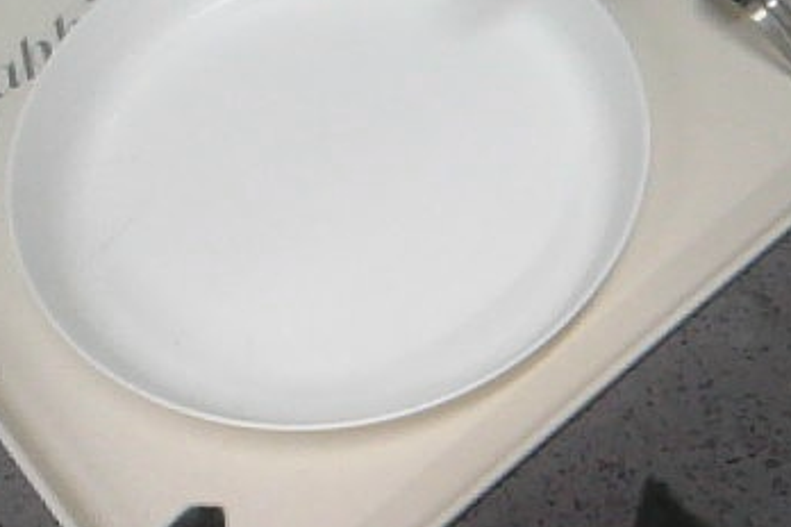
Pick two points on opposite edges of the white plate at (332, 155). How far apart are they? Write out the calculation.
Real size ≈ 18.5 cm
Opposite edges: (10, 166), (646, 166)
Apparent size = 646 − 10 = 636 px
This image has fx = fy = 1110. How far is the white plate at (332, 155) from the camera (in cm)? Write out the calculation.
Distance = focal length × real size ÷ apparent size = 1110 × 18.5 ÷ 636 = 32.3 cm
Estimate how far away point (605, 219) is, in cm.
31.3
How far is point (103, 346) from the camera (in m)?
0.309
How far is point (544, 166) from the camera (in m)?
0.329
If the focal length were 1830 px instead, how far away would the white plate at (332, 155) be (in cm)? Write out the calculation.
Distance = focal length × real size ÷ apparent size = 1830 × 18.5 ÷ 636 = 53.2 cm
